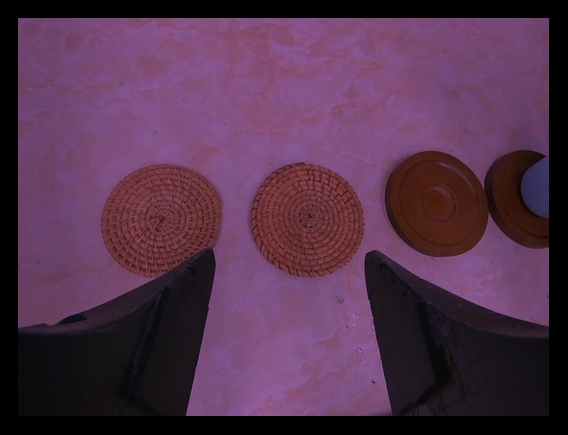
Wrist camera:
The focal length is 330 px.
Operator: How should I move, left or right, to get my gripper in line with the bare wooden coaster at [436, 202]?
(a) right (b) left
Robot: (a) right
